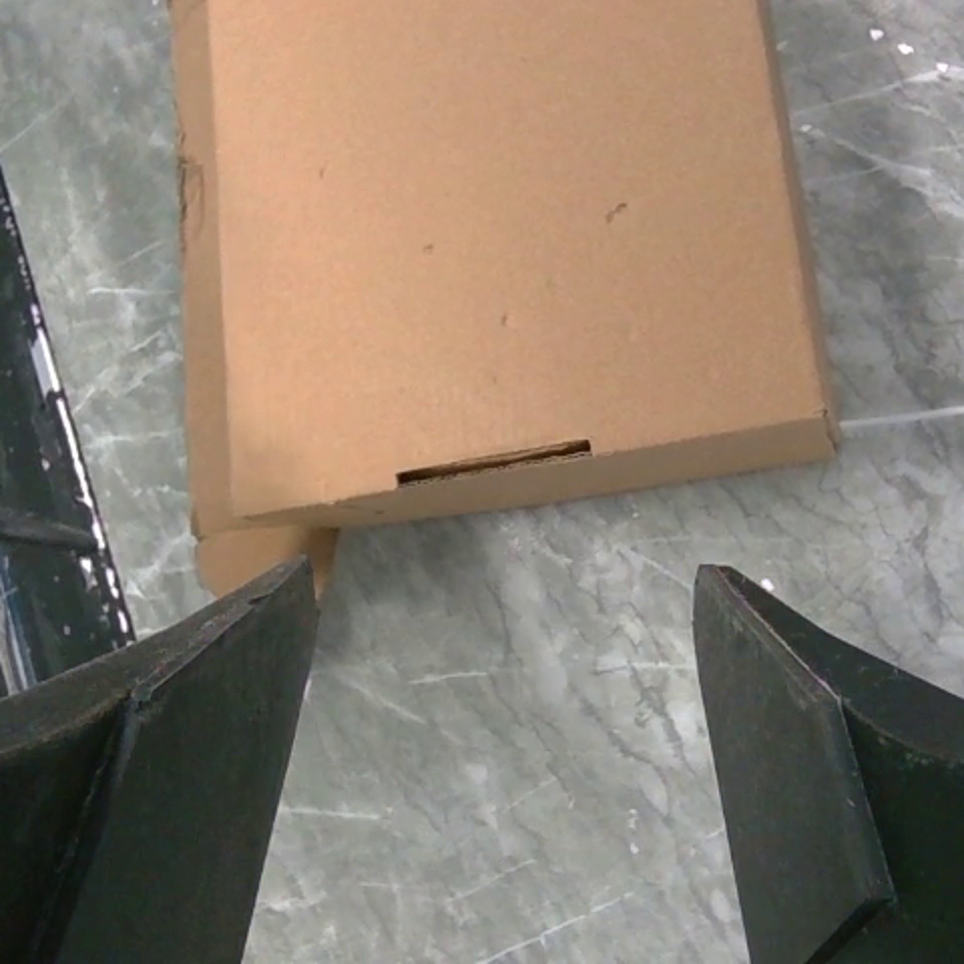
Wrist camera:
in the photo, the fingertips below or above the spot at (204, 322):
below
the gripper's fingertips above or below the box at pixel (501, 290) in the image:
below
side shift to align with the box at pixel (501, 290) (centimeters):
left: 0.5
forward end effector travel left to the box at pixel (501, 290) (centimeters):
11.9
